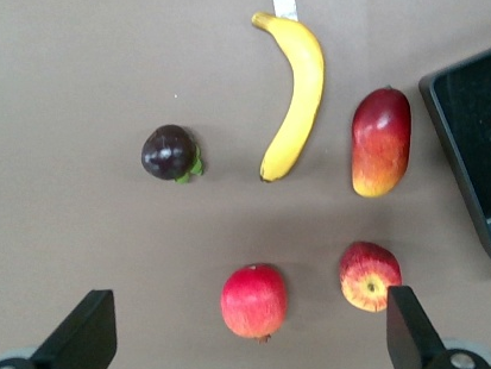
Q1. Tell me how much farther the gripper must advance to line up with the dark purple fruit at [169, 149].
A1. Approx. 33 cm.

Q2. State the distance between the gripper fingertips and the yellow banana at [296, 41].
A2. My estimate: 36 cm.

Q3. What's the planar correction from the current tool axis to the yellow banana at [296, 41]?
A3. Go 2 cm right and 12 cm up.

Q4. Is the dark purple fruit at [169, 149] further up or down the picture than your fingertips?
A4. In the picture, the dark purple fruit at [169, 149] appears further up.

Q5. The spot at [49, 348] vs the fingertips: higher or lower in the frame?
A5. In the frame, the spot at [49, 348] appears lower than the fingertips.

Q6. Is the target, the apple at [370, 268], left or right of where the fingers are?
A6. Right, that's it.

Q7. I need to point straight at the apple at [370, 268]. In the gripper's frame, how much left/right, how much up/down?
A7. Move 10 cm right and 12 cm down.

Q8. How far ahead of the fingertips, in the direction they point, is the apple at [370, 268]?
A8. I'd say 32 cm.

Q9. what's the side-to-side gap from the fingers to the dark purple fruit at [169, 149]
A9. Close to 11 cm left.

